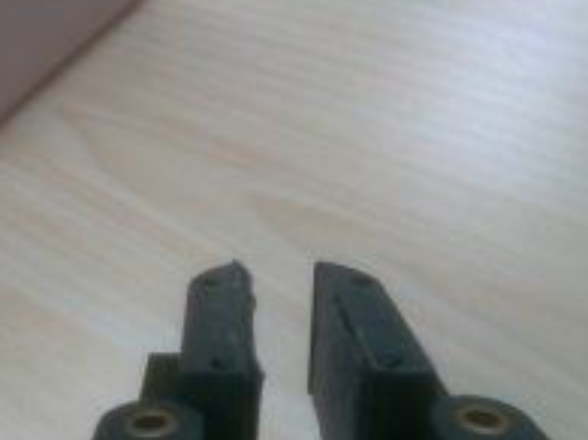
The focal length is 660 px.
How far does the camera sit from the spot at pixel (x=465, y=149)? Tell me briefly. About 23.0 cm.
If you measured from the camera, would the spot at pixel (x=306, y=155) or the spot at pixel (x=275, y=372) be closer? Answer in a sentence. The spot at pixel (x=275, y=372) sits closer.
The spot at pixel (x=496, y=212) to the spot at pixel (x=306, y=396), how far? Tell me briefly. Around 8.7 cm.
